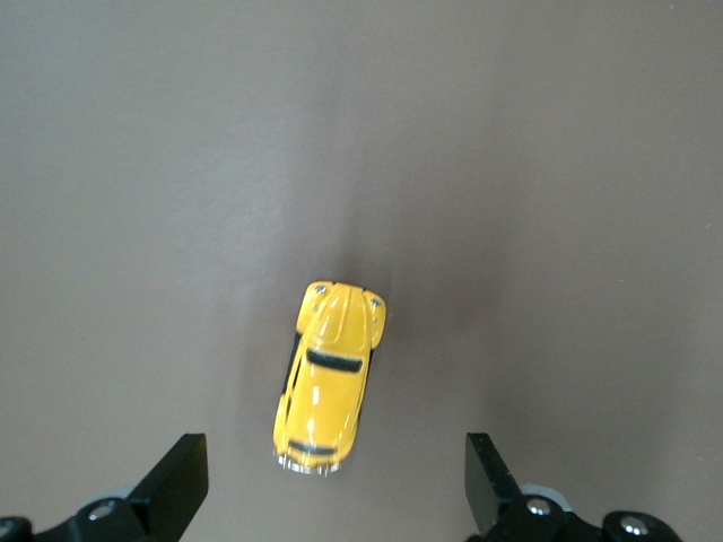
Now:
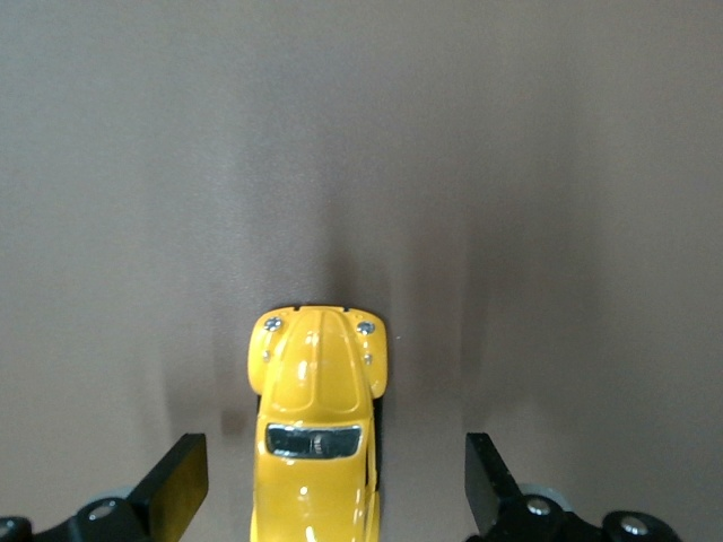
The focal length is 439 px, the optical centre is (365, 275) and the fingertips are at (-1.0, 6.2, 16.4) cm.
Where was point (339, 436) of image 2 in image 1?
[350, 362]
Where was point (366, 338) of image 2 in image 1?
[374, 309]
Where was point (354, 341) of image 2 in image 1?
[367, 309]
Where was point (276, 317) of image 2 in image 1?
[322, 286]
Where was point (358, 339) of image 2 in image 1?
[370, 308]
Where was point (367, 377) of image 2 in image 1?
[371, 332]
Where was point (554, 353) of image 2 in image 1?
[484, 339]
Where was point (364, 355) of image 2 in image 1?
[372, 318]
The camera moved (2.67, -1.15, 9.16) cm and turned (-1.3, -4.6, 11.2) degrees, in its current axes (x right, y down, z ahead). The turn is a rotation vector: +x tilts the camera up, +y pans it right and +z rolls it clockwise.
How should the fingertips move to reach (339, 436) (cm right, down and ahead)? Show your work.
Match in image 1: (350, 362)
Lens distortion: small
Without the rotation = (350, 362) rotated by (1.3, 4.6, -11.2) degrees = (401, 350)
Shift in y = 350 - 436 = -86 px
Pixels from centre = 350 - 275 = 75 px
Depth = (focal length · move down - pixels from centre · move ahead) / shift = (439 · (-1.15) - 75 · 9.16) / (-86) = (-504.85 - 687) / (-86) = -1191.85 / (-86) = 13.9 cm
Right of the camera = (x - centre x) · depth / focal length = (339 - 365) · 13.9 / 439 = -0.8 cm
Down from the camera = (y - centre y) · depth / focal length = (436 - 275) · 13.9 / 439 = 5.1 cm
Offset = (right, down, depth) - fingertips = (-0.8, 5.1, 13.9) - (-1.0, 6.2, 16.4) = (0.2, -1.1, -2.5) cm
Between the fingers? maybe
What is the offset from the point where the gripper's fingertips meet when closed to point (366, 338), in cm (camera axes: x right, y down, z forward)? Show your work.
Match in image 1: (374, 309)
Lens distortion: small
Without the rotation = (374, 309) rotated by (1.3, 4.6, -11.2) degrees = (415, 293)
Shift in x = 415 - 366 = 49 px
Pixels from centre = 415 - 365 = 50 px
Depth = (focal length · move right - pixels from centre · move ahead) / shift = (439 · 2.67 - 50 · 9.16) / 49 = (1172.13 - 458) / 49 = 714.13 / 49 = 14.6 cm
Right of the camera = (x - centre x) · depth / focal length = (366 - 365) · 14.6 / 439 = 0.0 cm
Down from the camera = (y - centre y) · depth / focal length = (338 - 275) · 14.6 / 439 = 2.1 cm
Offset = (right, down, depth) - fingertips = (0.0, 2.1, 14.6) - (-1.0, 6.2, 16.4) = (1.0, -4.1, -1.8) cm
Between the fingers? no
